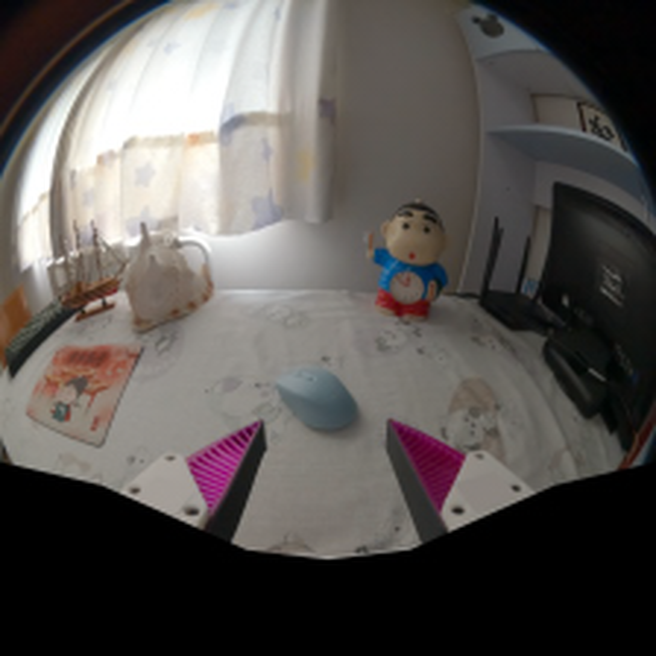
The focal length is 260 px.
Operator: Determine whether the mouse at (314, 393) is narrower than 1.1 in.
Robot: No.
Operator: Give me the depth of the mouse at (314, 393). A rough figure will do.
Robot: 27 cm.
